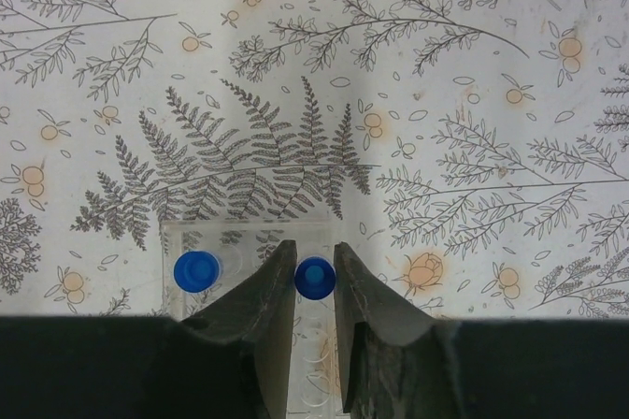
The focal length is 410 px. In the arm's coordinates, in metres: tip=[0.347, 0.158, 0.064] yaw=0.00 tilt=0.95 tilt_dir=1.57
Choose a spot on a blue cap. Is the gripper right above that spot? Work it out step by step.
Blue cap: at (195, 270)
Going straight down, the gripper lands at: (314, 252)
Offset right in the image ≈ -0.035 m
Offset up in the image ≈ -0.004 m
Image right, in the arm's axes = (cos(yaw), sin(yaw)) = (cos(0.00), sin(0.00)) = (1.000, 0.000)
Image up, in the arm's axes = (-sin(yaw), cos(yaw)) = (0.000, 1.000)
Move = offset right × image right + offset up × image up = -0.035 × (1.000, 0.000) + (-0.004) × (0.000, 1.000) = (-0.035, -0.004) m
Goal = tip + move = (0.347, 0.158) + (-0.035, -0.004) = (0.312, 0.154) m
Distance to move = √((-0.035)² + (-0.004)²) = 0.035 m
Lined up (within 0.02 m)? 0.035 ≥ 0.02, so no
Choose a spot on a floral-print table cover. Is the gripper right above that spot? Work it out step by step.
Floral-print table cover: at (460, 111)
Going straight down, the gripper lands at: (314, 252)
Offset right in the image ≈ 0.078 m
Offset up in the image ≈ 0.072 m
Image right, in the arm's axes = (cos(yaw), sin(yaw)) = (cos(0.00), sin(0.00)) = (1.000, 0.000)
Image up, in the arm's axes = (-sin(yaw), cos(yaw)) = (0.000, 1.000)
Move = offset right × image right + offset up × image up = 0.078 × (1.000, 0.000) + 0.072 × (0.000, 1.000) = (0.078, 0.072) m
Goal = tip + move = (0.347, 0.158) + (0.078, 0.072) = (0.425, 0.230) m
Distance to move = √(0.078² + 0.072²) = 0.106 m
Lined up (within 0.02 m)? 0.106 ≥ 0.02, so no
